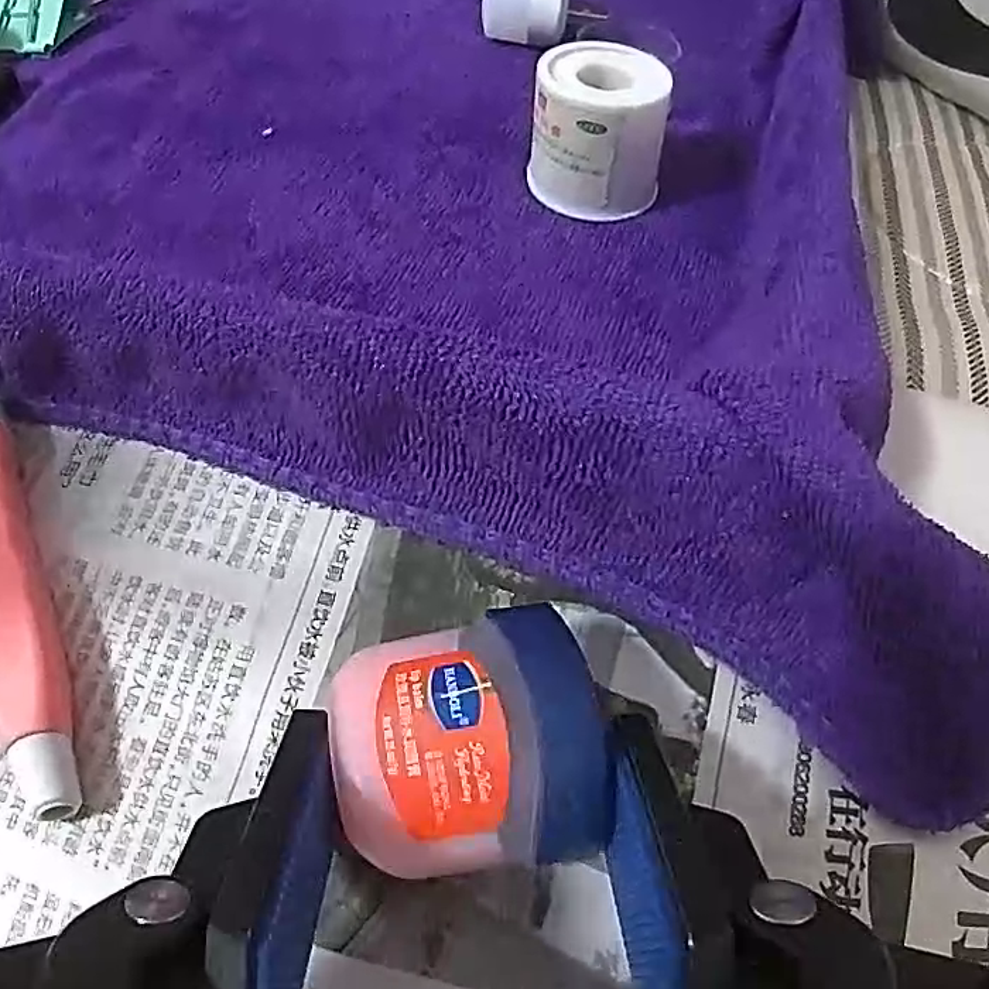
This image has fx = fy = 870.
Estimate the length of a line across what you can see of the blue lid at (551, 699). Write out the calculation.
Actual size ≈ 3.5 cm
Endpoints: (532, 605), (584, 857)
Apparent size = √((584 − 532)² + (857 − 605)²) = 257 px
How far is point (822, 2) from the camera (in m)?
0.19
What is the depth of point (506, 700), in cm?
11.0
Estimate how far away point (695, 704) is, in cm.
12.9
